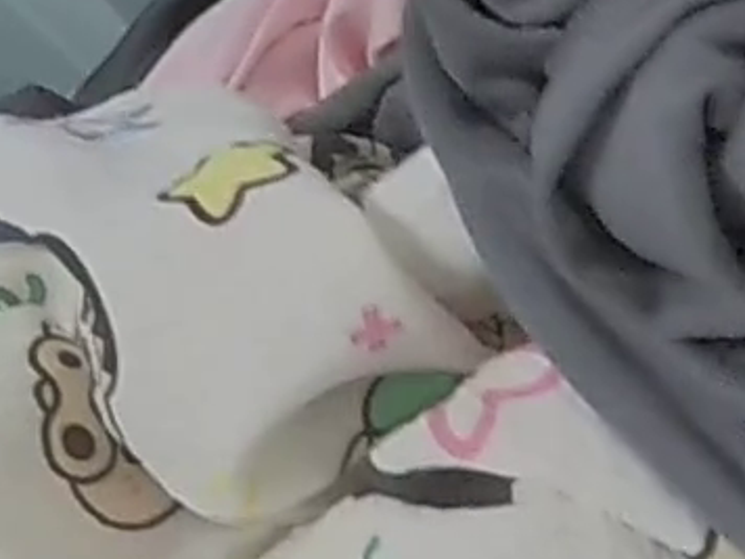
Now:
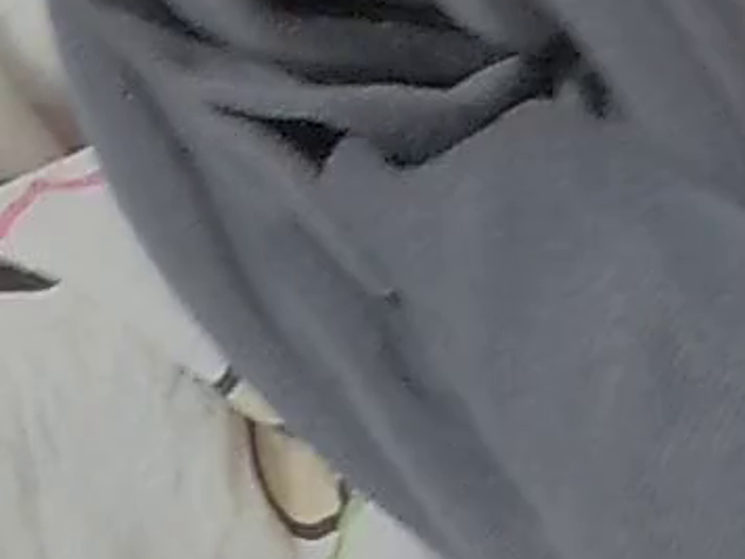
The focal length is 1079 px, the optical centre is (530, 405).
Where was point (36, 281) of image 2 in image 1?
[509, 485]
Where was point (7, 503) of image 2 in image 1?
out of view
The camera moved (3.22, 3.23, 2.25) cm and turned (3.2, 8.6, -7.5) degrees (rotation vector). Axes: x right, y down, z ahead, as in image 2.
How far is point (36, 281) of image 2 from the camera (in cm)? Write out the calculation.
Match in image 1: (509, 485)
Lens distortion: too large to triangulate
Depth by eye: about 12.4 cm
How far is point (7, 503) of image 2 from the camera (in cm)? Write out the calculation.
Match in image 1: out of view, so can't triangulate
Depth by eye: about 11.7 cm
